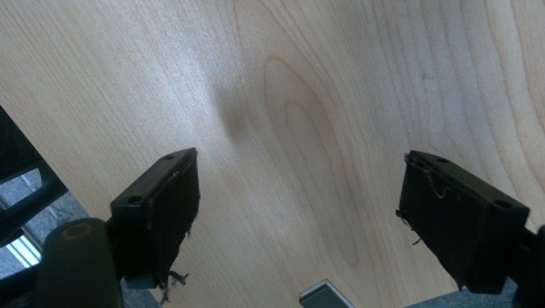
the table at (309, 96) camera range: 130 mm
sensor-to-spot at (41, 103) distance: 131 mm
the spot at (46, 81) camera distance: 127 mm
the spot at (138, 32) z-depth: 120 mm
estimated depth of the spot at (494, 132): 136 mm
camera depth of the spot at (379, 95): 130 mm
